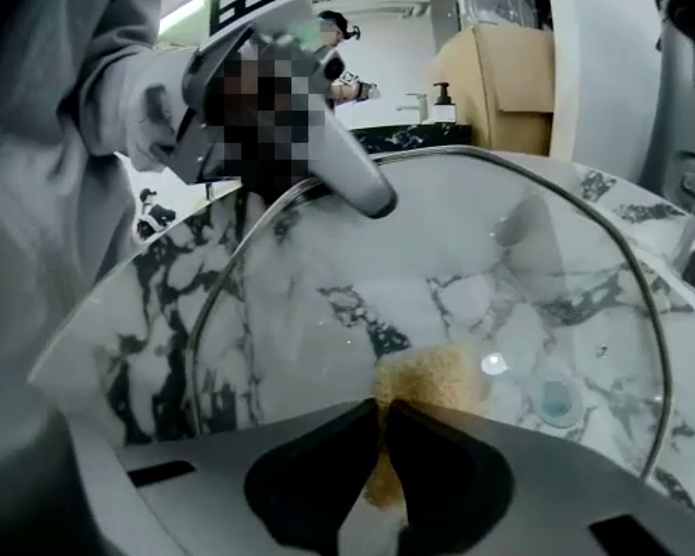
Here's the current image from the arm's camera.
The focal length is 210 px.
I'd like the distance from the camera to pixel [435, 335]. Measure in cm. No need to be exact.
The depth is 21 cm.
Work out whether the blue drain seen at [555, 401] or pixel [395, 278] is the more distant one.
Pixel [395, 278] lies farther out.
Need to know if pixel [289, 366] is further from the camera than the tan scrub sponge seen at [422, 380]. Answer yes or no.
Yes.
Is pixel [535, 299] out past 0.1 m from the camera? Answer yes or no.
Yes.
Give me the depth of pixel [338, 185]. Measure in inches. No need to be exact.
It's 4 in away.
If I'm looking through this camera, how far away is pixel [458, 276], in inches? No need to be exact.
Pixel [458, 276] sits about 11 in away.
